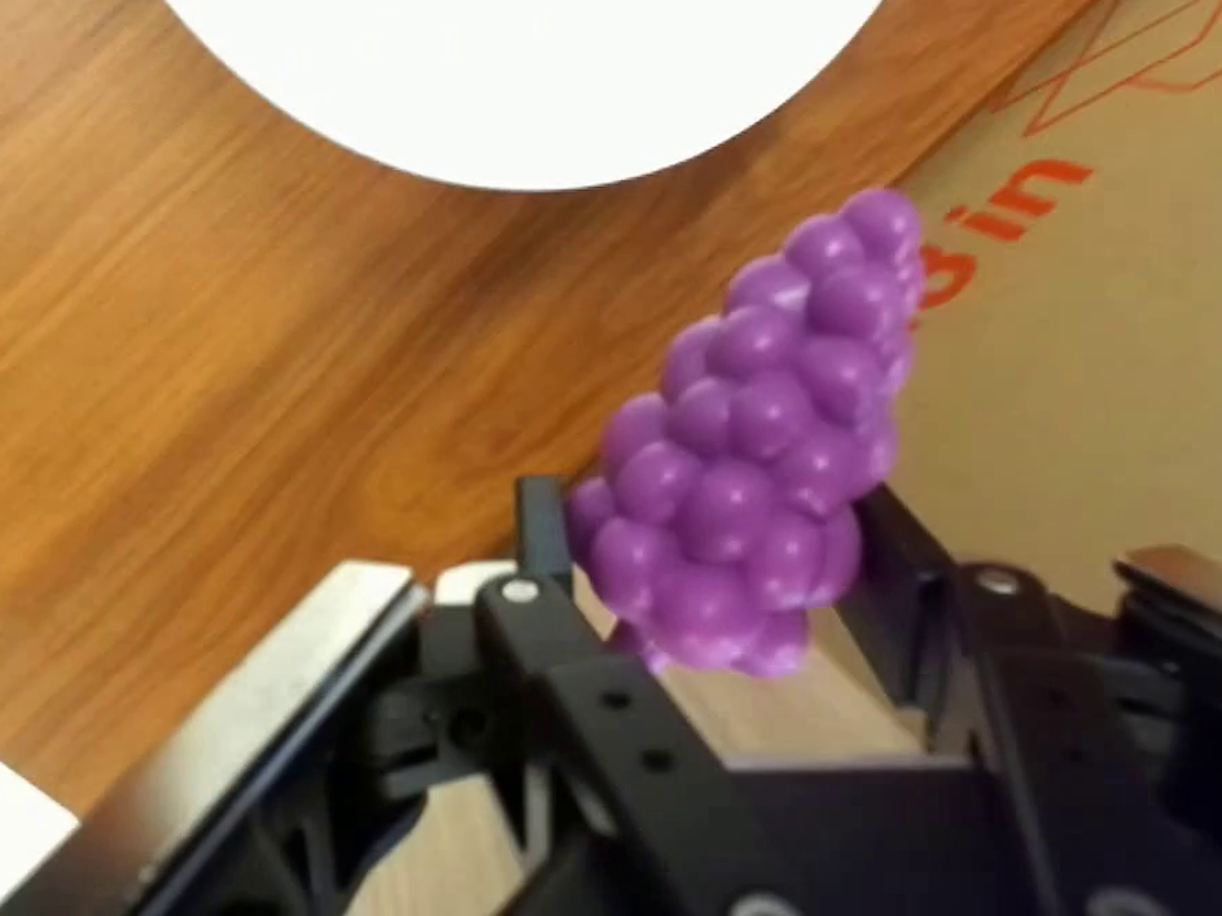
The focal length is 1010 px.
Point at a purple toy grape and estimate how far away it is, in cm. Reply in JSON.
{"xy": [743, 453], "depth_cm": 15.1}
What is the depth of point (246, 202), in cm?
29.6
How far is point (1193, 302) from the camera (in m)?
0.243
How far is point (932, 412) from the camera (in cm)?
27.1
